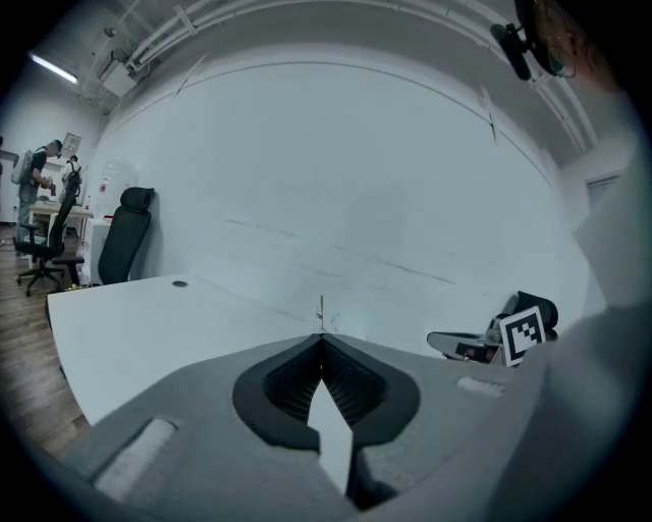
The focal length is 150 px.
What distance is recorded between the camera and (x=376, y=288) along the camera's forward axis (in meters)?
0.580

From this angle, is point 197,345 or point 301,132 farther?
point 301,132

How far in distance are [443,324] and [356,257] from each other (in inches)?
20.54

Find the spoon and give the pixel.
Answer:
[321,310]

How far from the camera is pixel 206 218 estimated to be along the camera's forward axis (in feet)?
2.006

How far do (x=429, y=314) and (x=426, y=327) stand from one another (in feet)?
0.208

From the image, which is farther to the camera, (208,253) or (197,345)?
(208,253)

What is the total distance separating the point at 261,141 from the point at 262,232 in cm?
44.5

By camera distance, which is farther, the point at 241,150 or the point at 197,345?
the point at 241,150

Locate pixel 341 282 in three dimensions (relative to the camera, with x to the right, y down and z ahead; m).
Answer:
(0.063, 0.090, 0.586)

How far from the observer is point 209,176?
0.604m

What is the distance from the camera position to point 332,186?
1.879 feet

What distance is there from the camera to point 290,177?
58.1 centimetres

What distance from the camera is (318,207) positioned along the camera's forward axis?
58.0 cm

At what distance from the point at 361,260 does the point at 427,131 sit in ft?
2.366

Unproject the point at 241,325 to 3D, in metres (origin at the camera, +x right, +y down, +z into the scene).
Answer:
(-0.258, 0.205, 0.420)

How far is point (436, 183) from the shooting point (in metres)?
0.544

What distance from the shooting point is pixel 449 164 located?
534 millimetres
